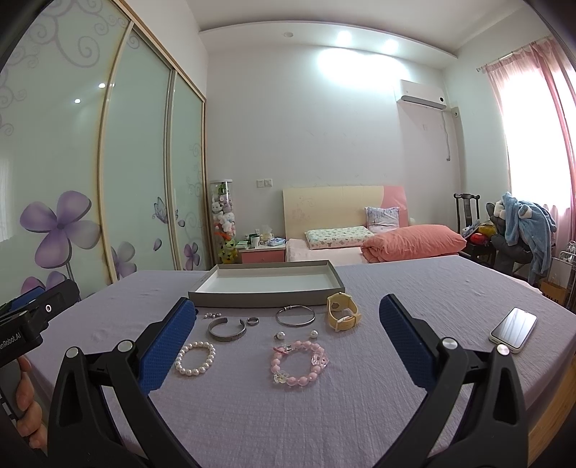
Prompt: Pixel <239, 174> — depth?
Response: Close to 243.3cm.

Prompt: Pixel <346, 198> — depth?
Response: That's 241.7cm.

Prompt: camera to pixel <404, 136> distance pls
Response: Maybe 238.1cm.

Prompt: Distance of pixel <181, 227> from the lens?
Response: Around 178.7cm.

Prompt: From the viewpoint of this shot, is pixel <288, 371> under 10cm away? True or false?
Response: false

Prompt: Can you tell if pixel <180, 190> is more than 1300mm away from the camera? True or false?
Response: true

